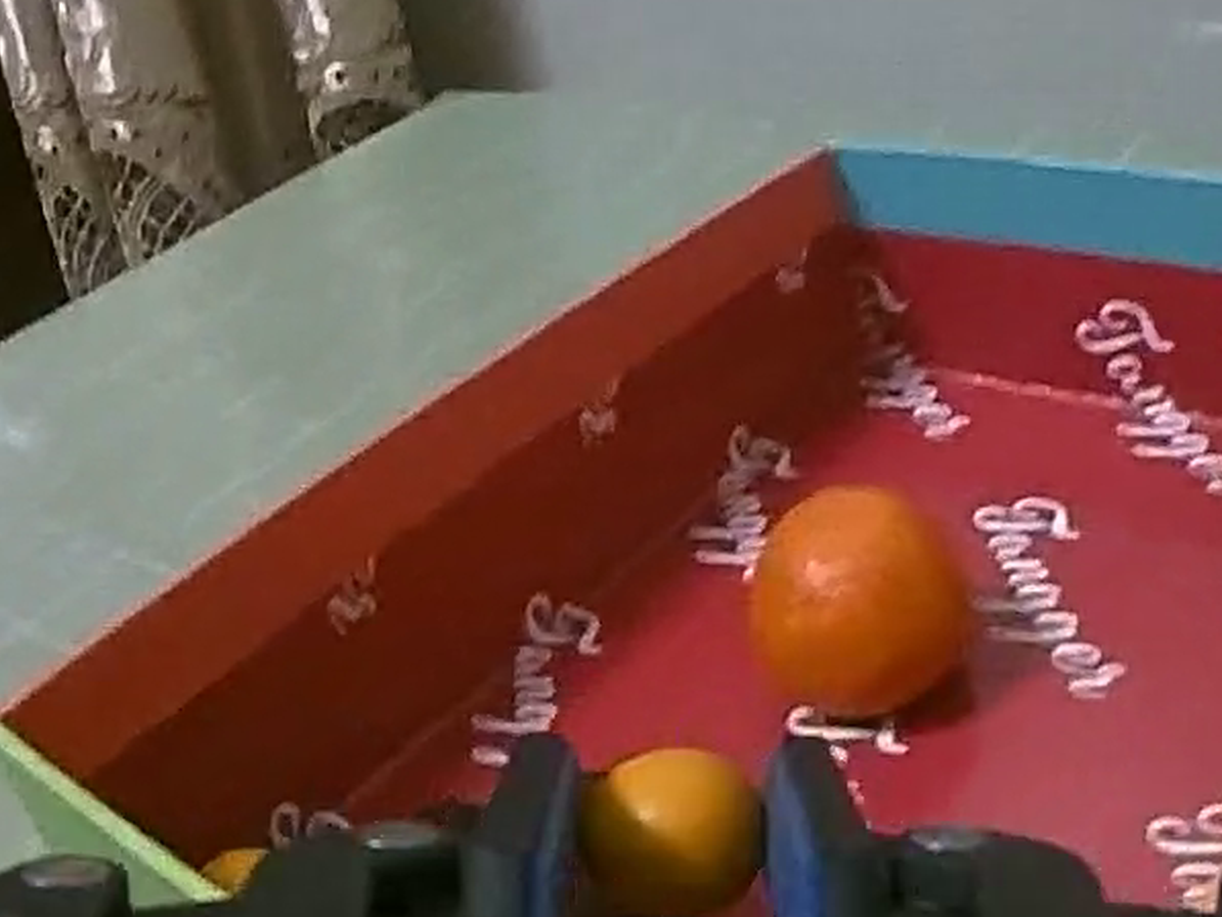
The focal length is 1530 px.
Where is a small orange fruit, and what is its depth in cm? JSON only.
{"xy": [862, 604], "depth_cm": 24.9}
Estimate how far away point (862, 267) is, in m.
0.368
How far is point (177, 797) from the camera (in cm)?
23.6
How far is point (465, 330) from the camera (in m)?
0.451
